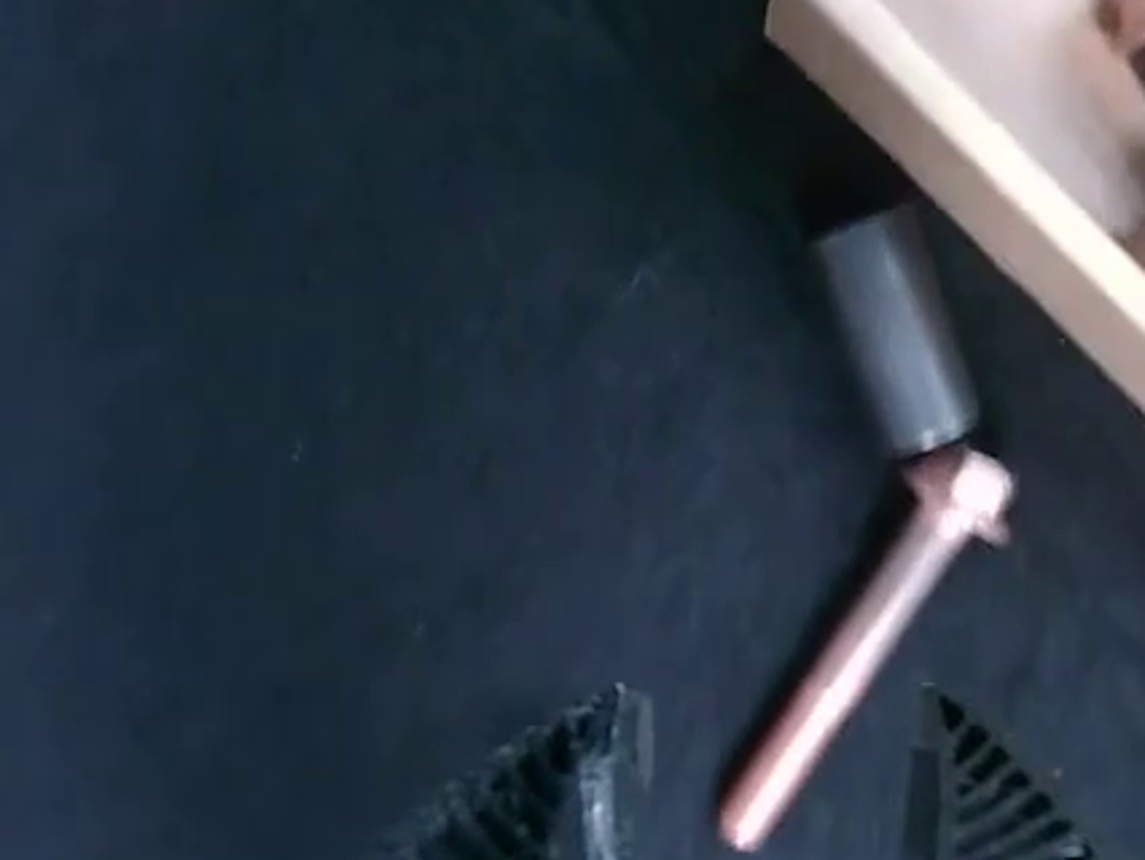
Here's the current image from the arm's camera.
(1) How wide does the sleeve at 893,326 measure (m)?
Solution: ~0.016 m
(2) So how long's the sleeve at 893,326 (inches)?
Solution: ~1.5 in
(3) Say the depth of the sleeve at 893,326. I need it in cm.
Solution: ~19.0 cm
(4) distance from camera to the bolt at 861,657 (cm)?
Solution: ~20.4 cm
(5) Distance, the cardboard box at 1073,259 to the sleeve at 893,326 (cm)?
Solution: ~3.8 cm
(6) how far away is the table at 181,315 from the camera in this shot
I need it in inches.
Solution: ~7.8 in
